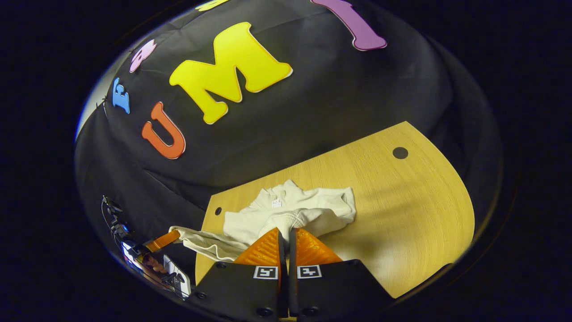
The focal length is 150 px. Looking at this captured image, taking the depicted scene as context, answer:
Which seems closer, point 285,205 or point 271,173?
point 285,205

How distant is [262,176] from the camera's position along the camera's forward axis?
2.249 ft

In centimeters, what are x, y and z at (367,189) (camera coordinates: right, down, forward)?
(23.7, 8.3, 37.3)

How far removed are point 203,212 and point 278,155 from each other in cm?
85.5

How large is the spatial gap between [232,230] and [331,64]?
748 mm

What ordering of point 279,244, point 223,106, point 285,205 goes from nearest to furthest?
point 279,244
point 223,106
point 285,205

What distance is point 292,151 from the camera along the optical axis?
0.573 metres

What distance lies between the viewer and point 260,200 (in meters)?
0.565

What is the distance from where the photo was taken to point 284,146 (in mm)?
551

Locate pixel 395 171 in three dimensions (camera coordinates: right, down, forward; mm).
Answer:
(336, 24, 353)

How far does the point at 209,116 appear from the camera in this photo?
0.432m

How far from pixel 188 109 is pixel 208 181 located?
0.464 metres

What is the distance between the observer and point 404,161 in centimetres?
35.4

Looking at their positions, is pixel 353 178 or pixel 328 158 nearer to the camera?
pixel 353 178

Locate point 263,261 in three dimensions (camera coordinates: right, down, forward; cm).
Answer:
(-1.6, 7.5, 7.6)

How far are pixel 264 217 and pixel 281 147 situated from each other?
306 millimetres

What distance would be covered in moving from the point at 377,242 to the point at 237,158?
604 mm

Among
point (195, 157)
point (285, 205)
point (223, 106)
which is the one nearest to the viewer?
point (223, 106)

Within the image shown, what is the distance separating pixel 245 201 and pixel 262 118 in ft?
1.373

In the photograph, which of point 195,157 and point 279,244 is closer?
point 279,244

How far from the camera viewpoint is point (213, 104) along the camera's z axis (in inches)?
15.62

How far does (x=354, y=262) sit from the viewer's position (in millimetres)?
60

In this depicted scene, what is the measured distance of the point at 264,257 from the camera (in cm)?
8.2
